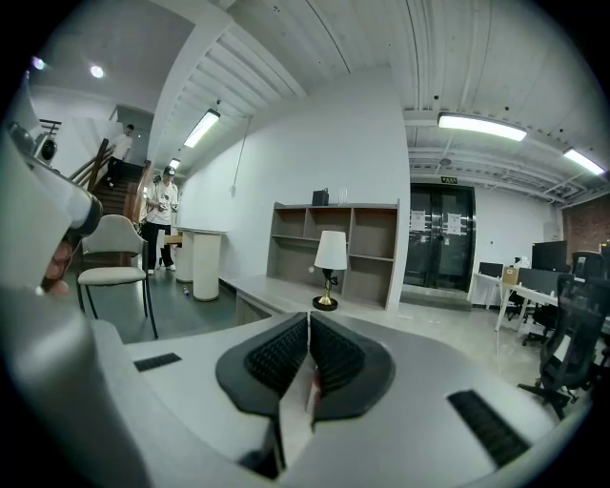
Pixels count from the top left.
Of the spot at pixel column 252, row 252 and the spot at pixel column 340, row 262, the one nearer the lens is the spot at pixel column 340, row 262.
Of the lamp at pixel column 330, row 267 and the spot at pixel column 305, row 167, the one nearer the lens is the lamp at pixel column 330, row 267.
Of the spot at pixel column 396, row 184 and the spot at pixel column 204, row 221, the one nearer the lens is the spot at pixel column 396, row 184.
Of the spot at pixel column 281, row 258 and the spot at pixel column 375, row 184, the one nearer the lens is the spot at pixel column 375, row 184.
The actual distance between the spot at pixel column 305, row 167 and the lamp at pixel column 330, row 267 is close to 0.690 m.
